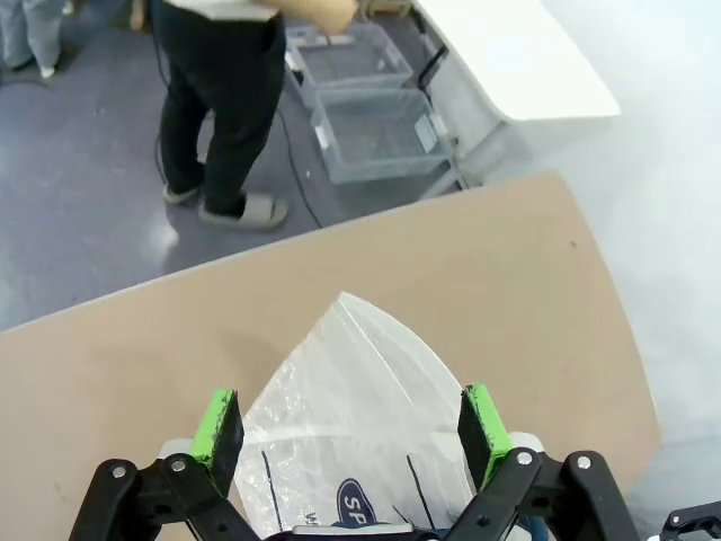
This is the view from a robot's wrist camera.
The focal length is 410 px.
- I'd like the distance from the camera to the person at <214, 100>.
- 0.799 m
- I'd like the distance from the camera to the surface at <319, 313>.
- 0.435 m
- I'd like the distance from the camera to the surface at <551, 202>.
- 0.636 m
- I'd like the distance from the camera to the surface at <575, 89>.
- 0.830 m
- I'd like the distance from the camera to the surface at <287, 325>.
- 0.419 m
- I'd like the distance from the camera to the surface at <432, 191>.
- 1.356 m
